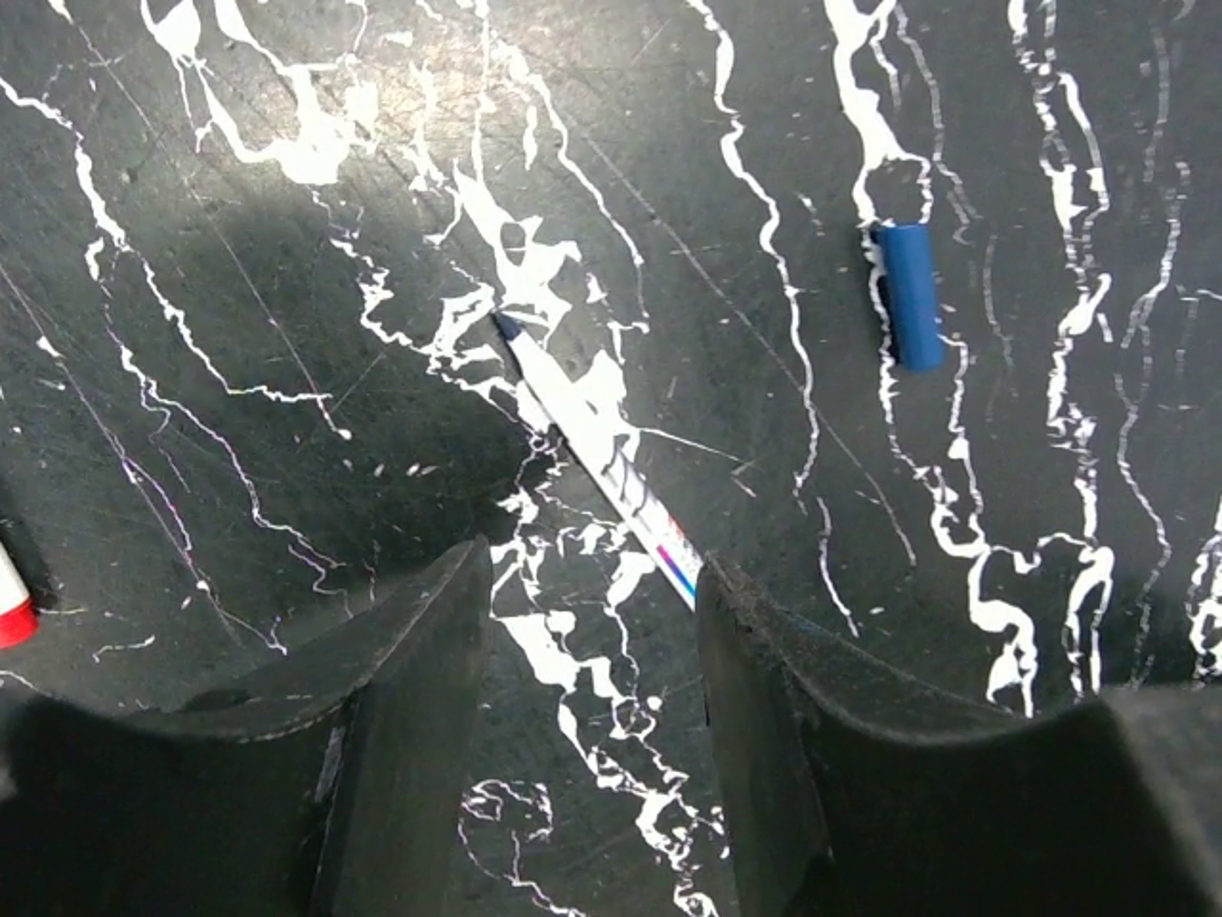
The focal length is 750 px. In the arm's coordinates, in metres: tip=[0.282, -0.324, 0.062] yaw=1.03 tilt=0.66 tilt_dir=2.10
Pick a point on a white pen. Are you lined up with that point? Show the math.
White pen: pixel (569, 411)
Spot straight below the gripper: (529, 489)
Gap right in the image ≈ 0.011 m
Gap up in the image ≈ 0.019 m
Image right, in the arm's axes = (cos(yaw), sin(yaw)) = (cos(1.03), sin(1.03)) = (0.515, 0.857)
Image up, in the arm's axes = (-sin(yaw), cos(yaw)) = (-0.857, 0.515)
Move = gap right · image right + gap up · image up = 0.011 · (0.515, 0.857) + 0.019 · (-0.857, 0.515) = (-0.011, 0.019) m
Target = tip + move = (0.282, -0.324) + (-0.011, 0.019) = (0.271, -0.305) m
Length of the move = √((-0.011)² + 0.019²) = 0.022 m
Lined up (within 0.02 m)? 0.022 ≥ 0.02, so no
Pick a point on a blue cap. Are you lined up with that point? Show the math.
Blue cap: pixel (905, 247)
Spot straight below the gripper: (529, 489)
Gap right in the image ≈ 0.099 m
Gap up in the image ≈ 0.059 m
Image right, in the arm's axes = (cos(yaw), sin(yaw)) = (cos(1.03), sin(1.03)) = (0.515, 0.857)
Image up, in the arm's axes = (-sin(yaw), cos(yaw)) = (-0.857, 0.515)
Move = gap right · image right + gap up · image up = 0.099 · (0.515, 0.857) + 0.059 · (-0.857, 0.515) = (0.000, 0.115) m
Target = tip + move = (0.282, -0.324) + (0.000, 0.115) = (0.282, -0.209) m
Length of the move = √(0.000² + 0.115²) = 0.115 m
Lined up (within 0.02 m)? 0.115 ≥ 0.02, so no
